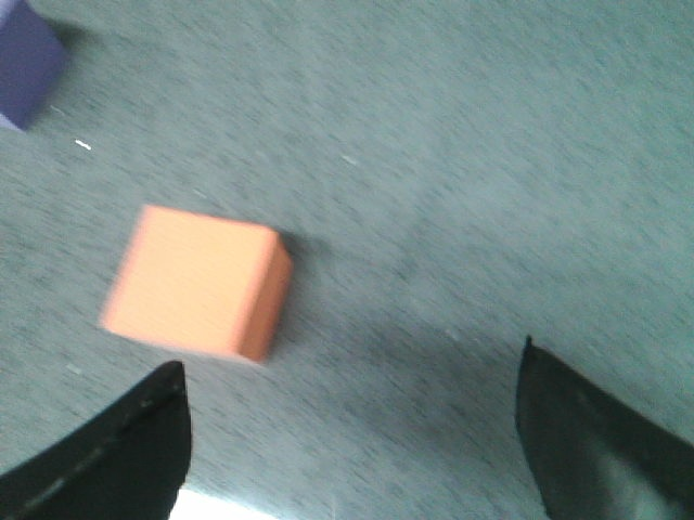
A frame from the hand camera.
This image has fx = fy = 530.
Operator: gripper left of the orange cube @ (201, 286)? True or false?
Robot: False.
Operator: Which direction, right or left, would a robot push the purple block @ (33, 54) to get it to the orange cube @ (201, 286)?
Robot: right
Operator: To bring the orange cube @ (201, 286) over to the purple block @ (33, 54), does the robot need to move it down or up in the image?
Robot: up
